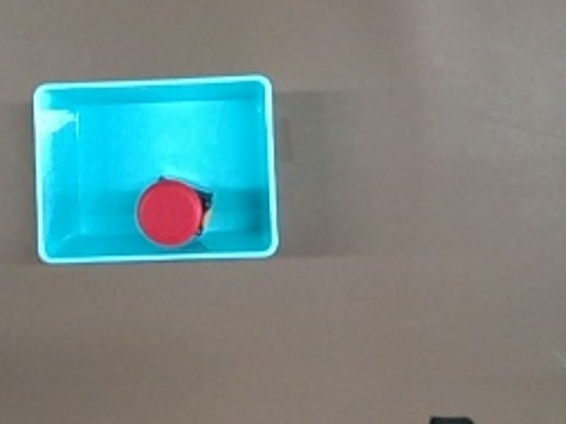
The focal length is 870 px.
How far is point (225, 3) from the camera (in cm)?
59.3
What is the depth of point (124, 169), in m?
0.591
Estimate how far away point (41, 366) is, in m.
0.586
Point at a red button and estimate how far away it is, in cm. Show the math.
Position in the image: (171, 205)
Edges: (138, 213), (203, 213)
Size in pixels = 203 - 138 = 65 px
Real size ≈ 3.8 cm
Depth = focal length * real size / size in pixels = 870 * 3.8 / 65 = 50.9 cm
